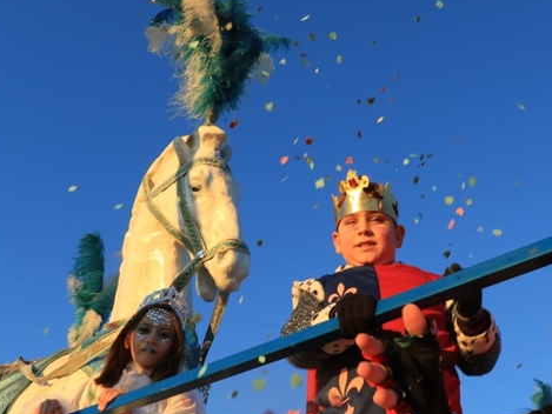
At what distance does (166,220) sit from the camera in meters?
5.49

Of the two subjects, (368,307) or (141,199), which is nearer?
(368,307)

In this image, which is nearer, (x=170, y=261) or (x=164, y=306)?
(x=164, y=306)

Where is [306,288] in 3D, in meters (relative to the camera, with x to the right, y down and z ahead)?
(0.10, 0.27, 2.70)

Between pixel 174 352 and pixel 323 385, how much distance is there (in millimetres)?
1649

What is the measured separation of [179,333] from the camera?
4082 millimetres

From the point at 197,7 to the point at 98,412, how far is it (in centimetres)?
417

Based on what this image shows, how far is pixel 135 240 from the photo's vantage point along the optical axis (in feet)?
18.2

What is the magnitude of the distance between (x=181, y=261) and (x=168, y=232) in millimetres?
222

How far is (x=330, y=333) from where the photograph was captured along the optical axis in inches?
80.0

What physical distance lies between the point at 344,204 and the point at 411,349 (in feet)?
4.40

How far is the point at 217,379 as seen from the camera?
7.91ft

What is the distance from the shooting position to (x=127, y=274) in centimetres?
538

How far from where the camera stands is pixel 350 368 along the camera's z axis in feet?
8.10

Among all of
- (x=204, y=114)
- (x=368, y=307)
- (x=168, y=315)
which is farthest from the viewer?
(x=204, y=114)

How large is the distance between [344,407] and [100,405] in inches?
42.6

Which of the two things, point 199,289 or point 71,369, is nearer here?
point 71,369

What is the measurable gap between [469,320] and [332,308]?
0.41 m

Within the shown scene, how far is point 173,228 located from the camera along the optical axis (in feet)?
17.8

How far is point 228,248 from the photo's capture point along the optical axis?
5.31 meters

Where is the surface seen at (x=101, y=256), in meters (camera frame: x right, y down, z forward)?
(-1.73, 0.50, 8.19)

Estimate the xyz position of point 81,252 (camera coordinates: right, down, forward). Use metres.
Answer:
(-1.92, 0.45, 8.17)

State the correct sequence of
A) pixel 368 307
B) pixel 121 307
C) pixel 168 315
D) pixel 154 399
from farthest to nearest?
pixel 121 307
pixel 168 315
pixel 154 399
pixel 368 307
